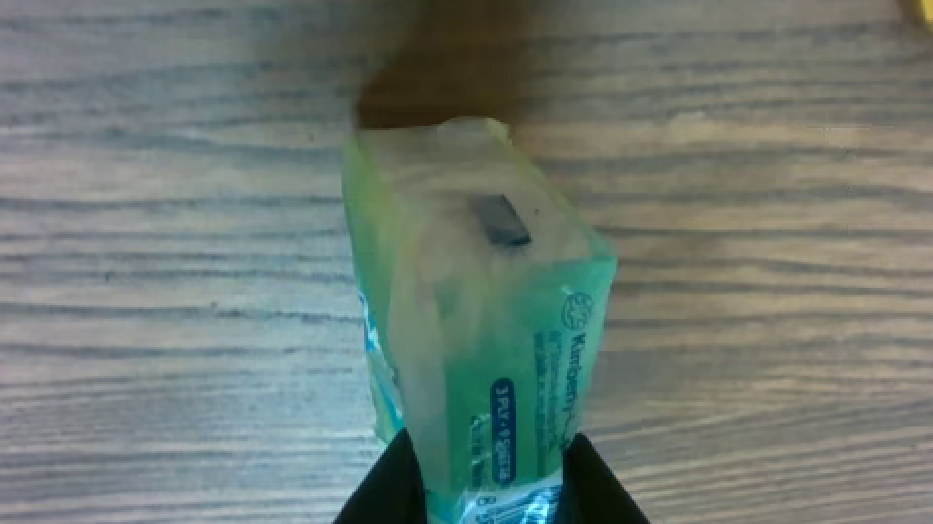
### As viewed from the wrist camera, by how much is the small teal packet above or below the gripper's line?
A. down by 40 mm B. up by 40 mm
B

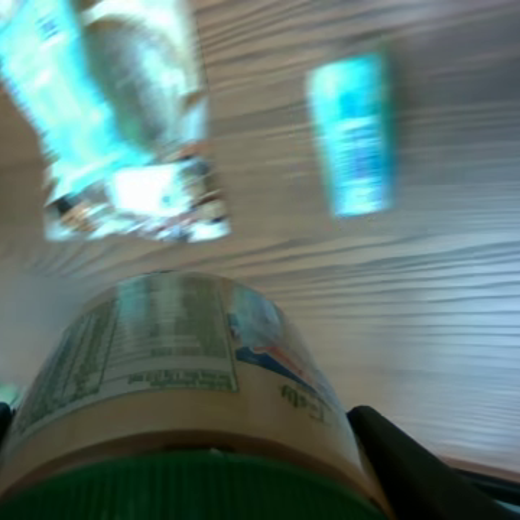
### As viewed from the wrist camera, by how much is the small teal packet located at column 348, row 103 above or below the gripper's line?
A. up by 47 mm B. down by 47 mm
A

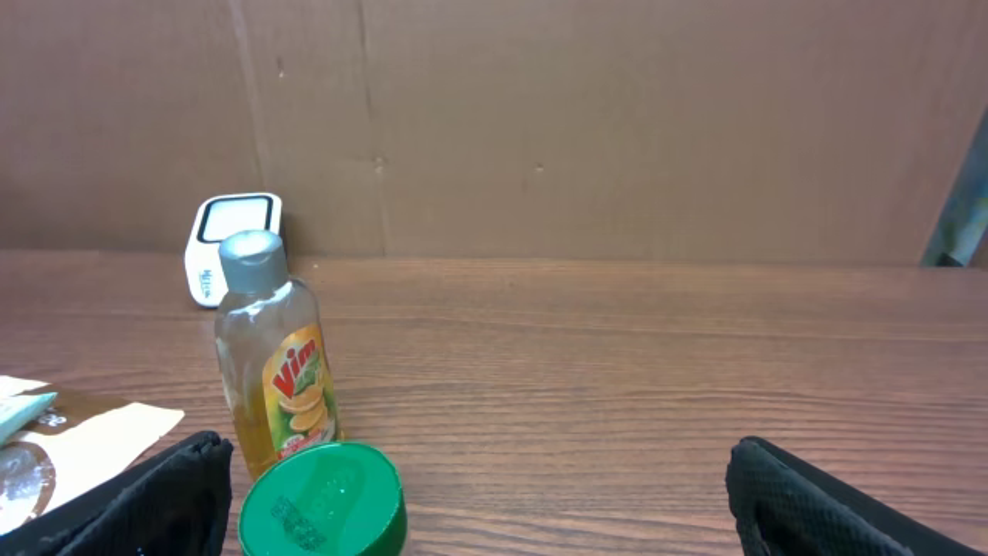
### As viewed from the wrist camera, by how much is the green ribbed lid located at column 324, row 504 above or below the gripper's line?
A. down by 101 mm B. up by 101 mm
A

